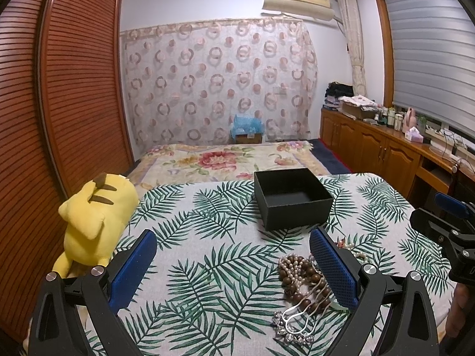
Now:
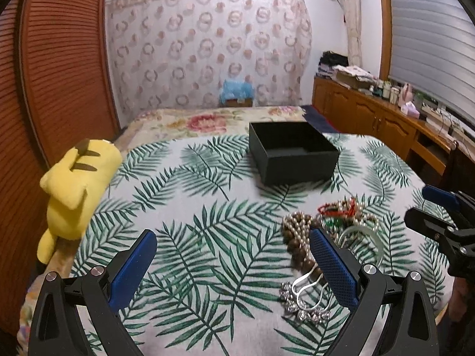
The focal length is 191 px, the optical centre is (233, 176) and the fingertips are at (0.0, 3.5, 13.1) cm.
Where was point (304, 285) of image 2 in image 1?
[293, 314]
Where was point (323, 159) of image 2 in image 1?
[317, 206]
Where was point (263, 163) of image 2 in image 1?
[264, 211]
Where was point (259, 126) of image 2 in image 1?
[262, 175]
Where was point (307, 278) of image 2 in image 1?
[296, 308]
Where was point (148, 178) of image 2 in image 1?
[164, 220]
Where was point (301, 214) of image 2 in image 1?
[294, 256]
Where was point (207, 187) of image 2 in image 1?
[216, 231]
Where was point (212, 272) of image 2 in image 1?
[218, 302]
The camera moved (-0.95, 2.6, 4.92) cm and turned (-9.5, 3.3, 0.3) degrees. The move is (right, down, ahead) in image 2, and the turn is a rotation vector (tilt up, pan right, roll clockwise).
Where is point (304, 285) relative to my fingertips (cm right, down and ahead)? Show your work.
In image 1: (293, 314)
Lens distortion: too large to triangulate
Depth by eye ≈ 16.8 cm
Right of the camera ≈ 7.5 cm
Down from the camera ≈ 11.6 cm
Offset = (right, down, depth) − fingertips = (7.5, 11.6, 16.8) − (0.0, 3.5, 13.1) = (7.5, 8.1, 3.7) cm
Between the fingers? no
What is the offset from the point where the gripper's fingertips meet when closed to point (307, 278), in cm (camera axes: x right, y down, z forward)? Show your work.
In image 1: (296, 308)
Lens distortion: too large to triangulate
Depth by eye ≈ 17.4 cm
Right of the camera ≈ 7.9 cm
Down from the camera ≈ 11.1 cm
Offset = (right, down, depth) − fingertips = (7.9, 11.1, 17.4) − (0.0, 3.5, 13.1) = (7.9, 7.6, 4.3) cm
Between the fingers? no
